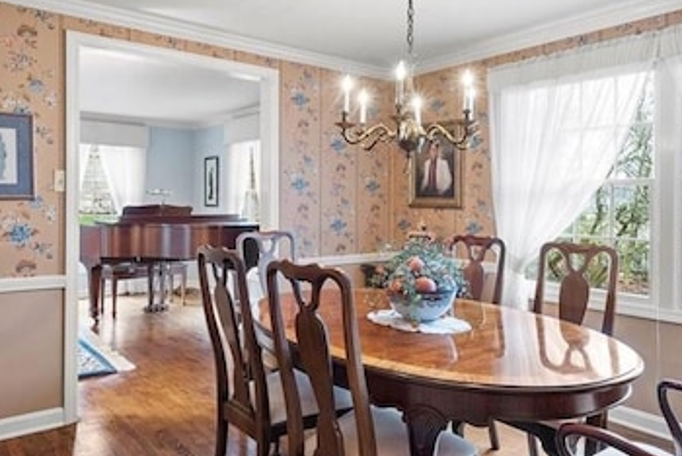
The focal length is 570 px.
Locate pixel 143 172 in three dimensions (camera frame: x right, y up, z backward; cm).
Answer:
(-293, 84, -845)

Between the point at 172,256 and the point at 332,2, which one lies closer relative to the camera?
the point at 332,2

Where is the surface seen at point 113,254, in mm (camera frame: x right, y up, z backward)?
(-2262, -250, -5730)

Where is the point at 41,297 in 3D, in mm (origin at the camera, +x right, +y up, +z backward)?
(-1719, -390, -3321)

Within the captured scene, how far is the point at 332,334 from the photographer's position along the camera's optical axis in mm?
2250

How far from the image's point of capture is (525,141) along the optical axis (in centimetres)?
379

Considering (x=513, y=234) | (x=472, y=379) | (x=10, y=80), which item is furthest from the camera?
(x=513, y=234)

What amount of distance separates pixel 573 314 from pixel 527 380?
4.21 ft

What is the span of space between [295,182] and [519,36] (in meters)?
1.93

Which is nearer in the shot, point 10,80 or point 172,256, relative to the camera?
point 10,80

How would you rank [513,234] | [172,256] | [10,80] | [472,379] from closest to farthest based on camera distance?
[472,379] → [10,80] → [513,234] → [172,256]

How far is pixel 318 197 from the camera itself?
451cm

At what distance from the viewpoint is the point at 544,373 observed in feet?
5.82

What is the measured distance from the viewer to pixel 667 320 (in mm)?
3190

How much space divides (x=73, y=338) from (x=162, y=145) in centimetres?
576

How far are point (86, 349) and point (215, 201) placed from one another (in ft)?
12.8

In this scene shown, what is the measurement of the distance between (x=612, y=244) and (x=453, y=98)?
168 cm

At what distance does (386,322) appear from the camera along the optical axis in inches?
96.1

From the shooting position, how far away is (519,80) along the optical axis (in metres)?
3.81

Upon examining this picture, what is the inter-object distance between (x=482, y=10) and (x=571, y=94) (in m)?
0.78

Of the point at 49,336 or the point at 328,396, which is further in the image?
the point at 49,336

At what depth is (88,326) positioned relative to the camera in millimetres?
5762

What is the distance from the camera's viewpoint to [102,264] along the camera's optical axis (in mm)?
5788
